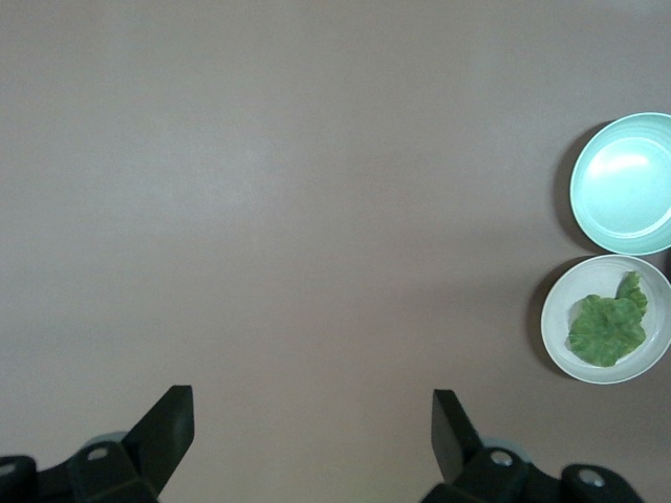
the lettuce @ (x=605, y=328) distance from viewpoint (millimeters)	603
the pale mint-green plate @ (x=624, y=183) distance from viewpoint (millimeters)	582
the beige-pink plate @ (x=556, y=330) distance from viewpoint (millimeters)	610
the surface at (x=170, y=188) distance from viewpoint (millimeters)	604
